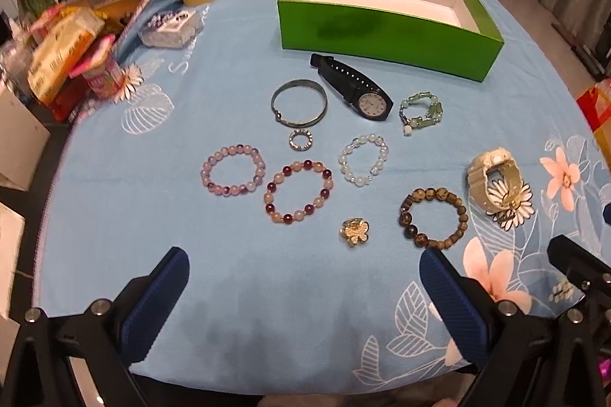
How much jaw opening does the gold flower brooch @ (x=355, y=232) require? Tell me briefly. Around 0.9 in across.
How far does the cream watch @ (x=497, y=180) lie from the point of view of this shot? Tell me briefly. I'd say 9.6 in.
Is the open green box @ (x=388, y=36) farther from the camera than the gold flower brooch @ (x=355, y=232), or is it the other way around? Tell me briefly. The open green box is the more distant one.
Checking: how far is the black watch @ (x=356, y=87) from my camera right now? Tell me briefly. The camera is 10.5 in from the black watch @ (x=356, y=87).
